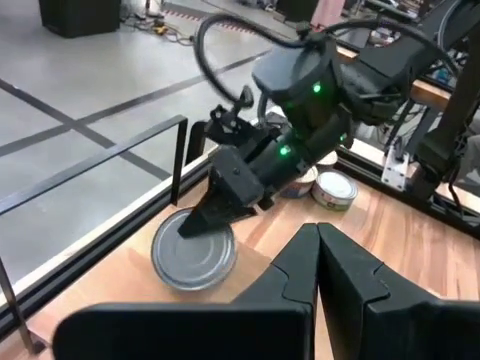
For my lab report, what is the width of the tin near (x=335, y=190) (cm)? Leave out the unit. 7.7
What's the depth to the tin near (x=335, y=190) (cm)? Leave out the unit. 59.4
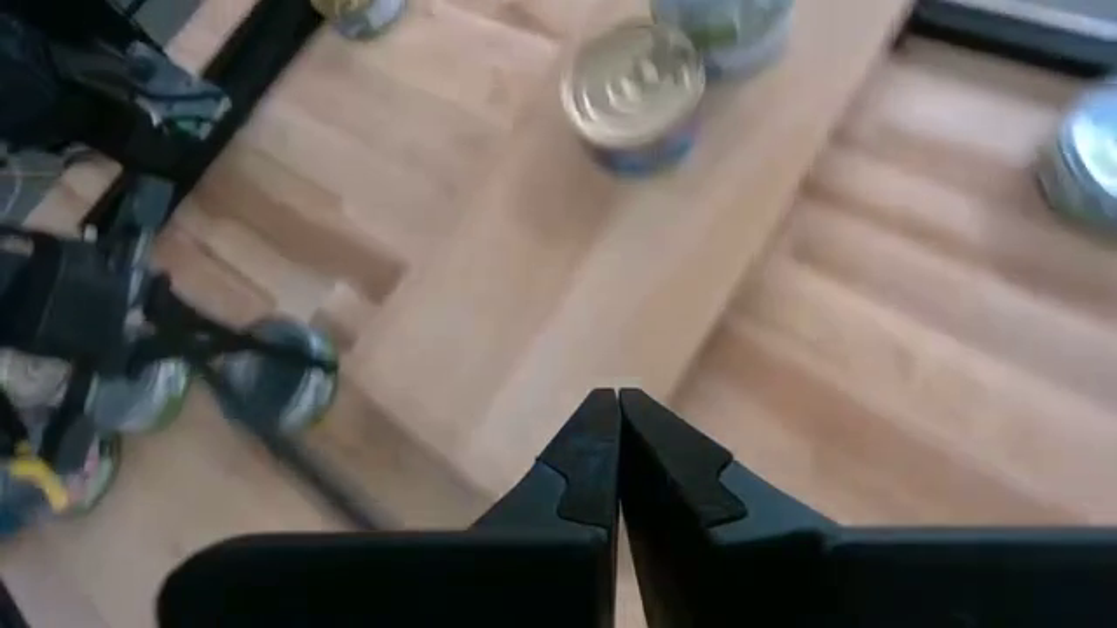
What's the depth to the tin near (x=634, y=79) (cm)? Leave out the unit. 33.5
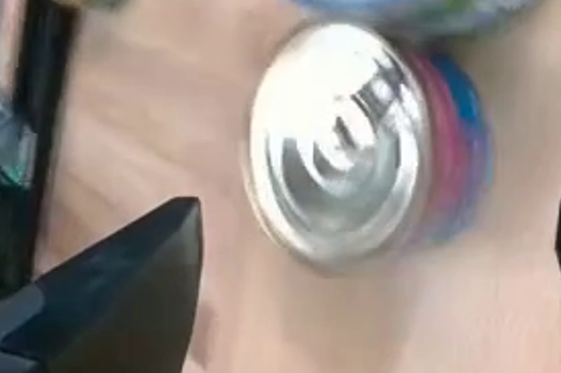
What's the depth to the tin near (x=369, y=138) (cm)? Leave out the unit. 21.4
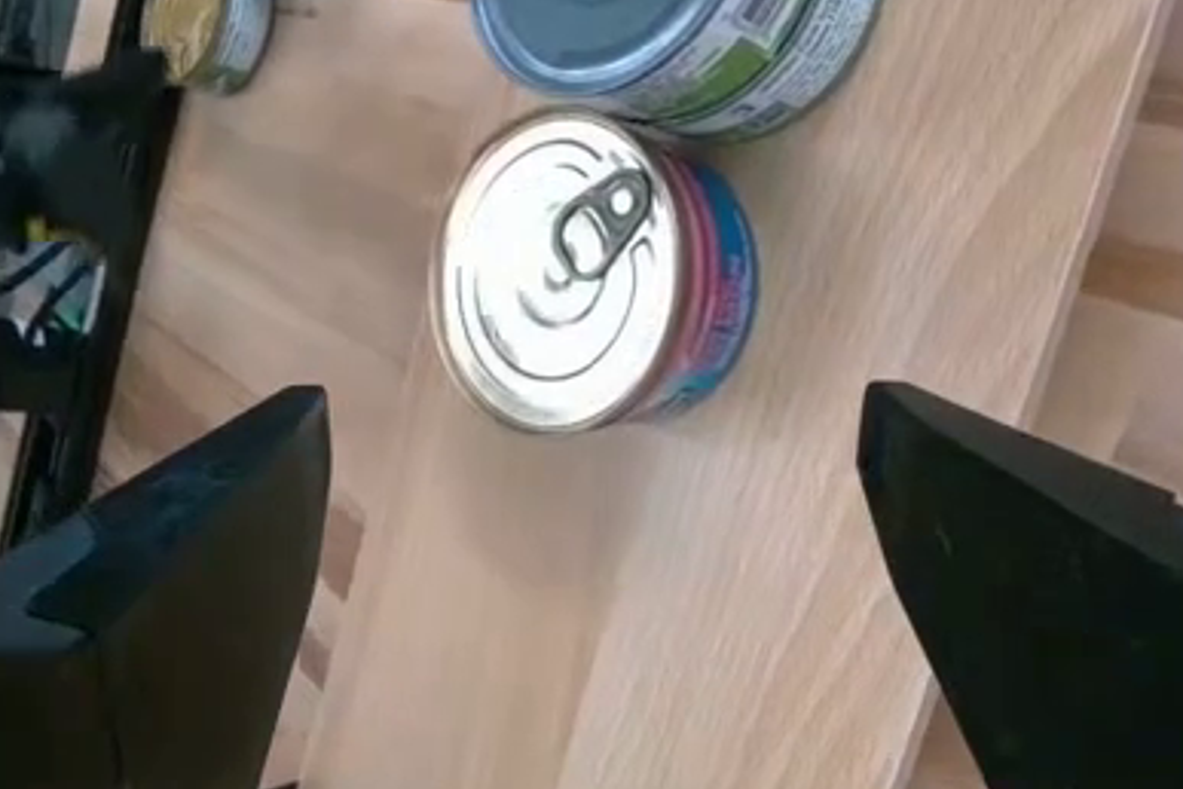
What's the depth to the tin near (x=594, y=252) (cm)? Leave out the unit. 24.8
